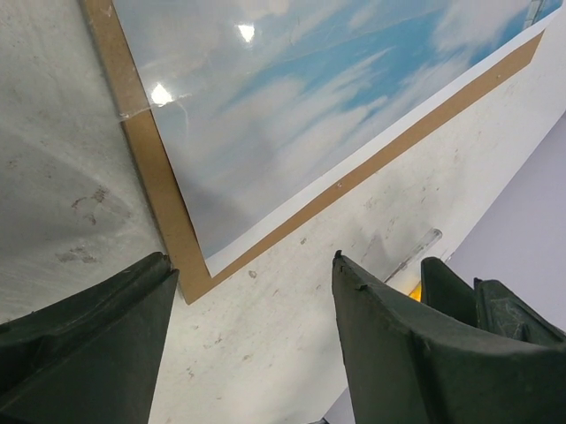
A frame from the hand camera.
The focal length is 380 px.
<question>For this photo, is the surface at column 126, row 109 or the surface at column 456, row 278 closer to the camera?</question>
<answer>Pretty sure it's the surface at column 126, row 109.</answer>
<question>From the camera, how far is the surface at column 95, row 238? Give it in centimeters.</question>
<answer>Its depth is about 14.1 cm.</answer>
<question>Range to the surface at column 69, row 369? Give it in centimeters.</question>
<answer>Roughly 6.9 cm.</answer>
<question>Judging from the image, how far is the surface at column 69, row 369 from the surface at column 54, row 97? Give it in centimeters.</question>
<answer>Straight line: 7.6 cm.</answer>
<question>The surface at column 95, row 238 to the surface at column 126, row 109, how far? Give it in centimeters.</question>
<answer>Estimated: 5.1 cm.</answer>
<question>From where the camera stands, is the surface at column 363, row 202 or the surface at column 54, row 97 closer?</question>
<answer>The surface at column 54, row 97 is closer to the camera.</answer>
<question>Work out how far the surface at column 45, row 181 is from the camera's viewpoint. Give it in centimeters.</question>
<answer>The camera is 11.6 cm from the surface at column 45, row 181.</answer>
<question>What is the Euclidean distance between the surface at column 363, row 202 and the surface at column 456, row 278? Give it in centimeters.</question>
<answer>I'd say 10.4 cm.</answer>
